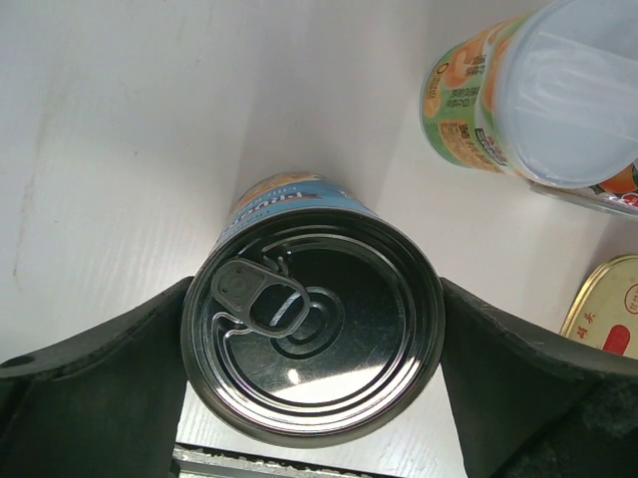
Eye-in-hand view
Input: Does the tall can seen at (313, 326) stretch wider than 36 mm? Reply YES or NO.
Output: YES
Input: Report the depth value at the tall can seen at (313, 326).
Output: 125 mm
